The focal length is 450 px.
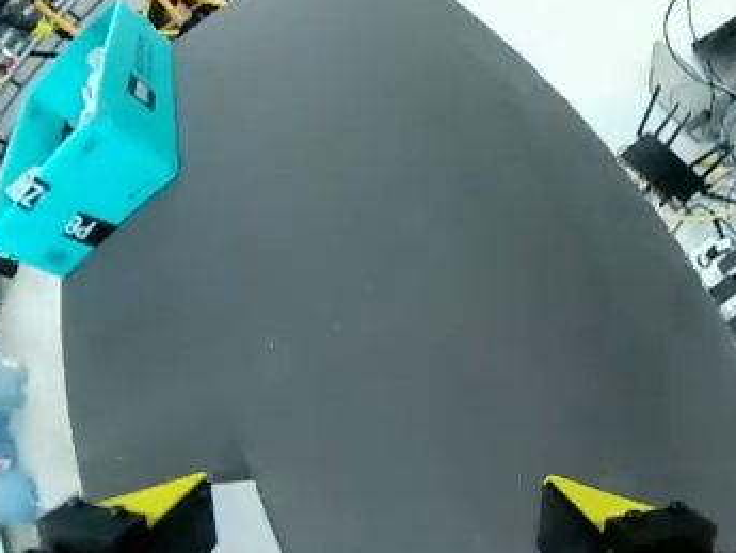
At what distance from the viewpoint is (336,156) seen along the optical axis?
1.473ft

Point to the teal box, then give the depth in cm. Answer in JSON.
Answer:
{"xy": [94, 146], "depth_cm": 44.8}

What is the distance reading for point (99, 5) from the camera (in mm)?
2439

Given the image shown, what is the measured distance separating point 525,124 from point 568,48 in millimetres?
1238

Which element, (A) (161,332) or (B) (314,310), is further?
(A) (161,332)

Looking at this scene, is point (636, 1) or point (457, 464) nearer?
point (457, 464)

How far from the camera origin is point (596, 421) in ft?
0.909

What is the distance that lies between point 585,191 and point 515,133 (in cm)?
8.6

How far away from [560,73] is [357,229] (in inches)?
48.58

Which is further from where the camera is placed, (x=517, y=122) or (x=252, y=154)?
(x=252, y=154)

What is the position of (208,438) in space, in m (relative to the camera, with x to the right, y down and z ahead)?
(-0.157, 0.154, 0.397)

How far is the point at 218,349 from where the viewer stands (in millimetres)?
426

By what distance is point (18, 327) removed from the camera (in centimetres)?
211.9

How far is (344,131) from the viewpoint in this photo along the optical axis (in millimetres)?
457

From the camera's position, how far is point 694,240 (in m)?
0.824

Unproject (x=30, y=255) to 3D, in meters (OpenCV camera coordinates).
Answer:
(-0.493, -0.047, 0.524)

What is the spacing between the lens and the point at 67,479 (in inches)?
61.03

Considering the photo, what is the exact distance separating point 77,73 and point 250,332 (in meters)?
0.703
